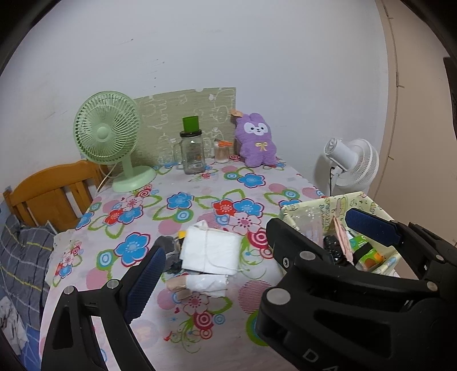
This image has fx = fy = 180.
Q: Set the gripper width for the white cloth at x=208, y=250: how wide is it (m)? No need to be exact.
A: ~0.09 meters.
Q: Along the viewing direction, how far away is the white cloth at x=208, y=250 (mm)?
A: ~258 millimeters.
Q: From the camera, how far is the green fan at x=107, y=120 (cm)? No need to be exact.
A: ~33 centimeters.
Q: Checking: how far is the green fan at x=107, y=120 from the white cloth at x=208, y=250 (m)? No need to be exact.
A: ~0.40 meters.
